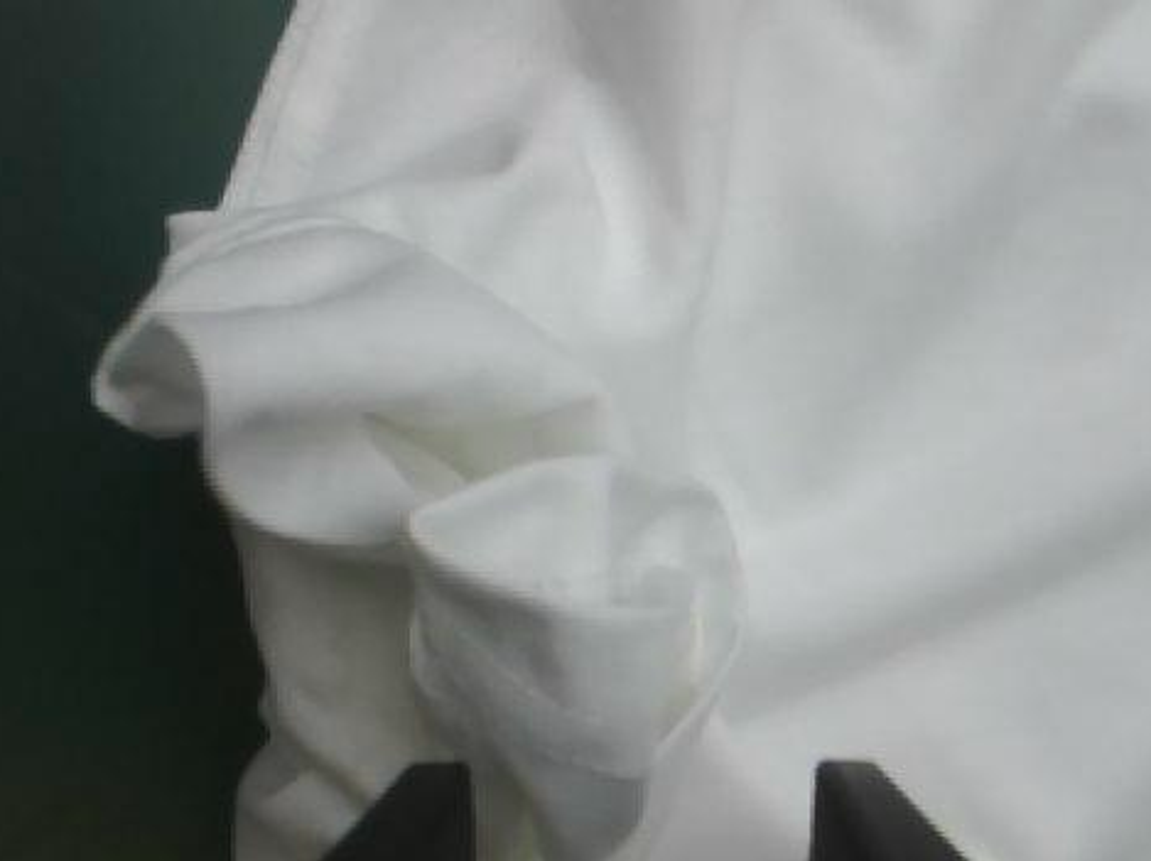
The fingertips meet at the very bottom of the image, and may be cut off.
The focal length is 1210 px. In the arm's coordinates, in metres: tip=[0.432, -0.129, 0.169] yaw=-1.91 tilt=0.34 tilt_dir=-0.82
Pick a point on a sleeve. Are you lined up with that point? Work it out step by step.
Sleeve: at (577, 589)
Spot straight below the gripper: (631, 800)
Offset right in the picture ≈ -0.005 m
Offset up in the picture ≈ 0.025 m
Picture right, in the arm's axes = (cos(yaw), sin(yaw)) = (cos(-1.91), sin(-1.91)) = (-0.333, -0.943)
Picture up, in the arm's axes = (-sin(yaw), cos(yaw)) = (0.943, -0.333)
Move = offset right * picture right + offset up * picture up = -0.005 * (-0.333, -0.943) + 0.025 * (0.943, -0.333) = (0.025, -0.004) m
Goal = tip + move = (0.432, -0.129) + (0.025, -0.004) = (0.457, -0.133) m
Length of the move = sqrt(0.025^2 + (-0.004)^2) = 0.025 m
Lined up (within 0.02 m)? 0.025 >= 0.02, so no
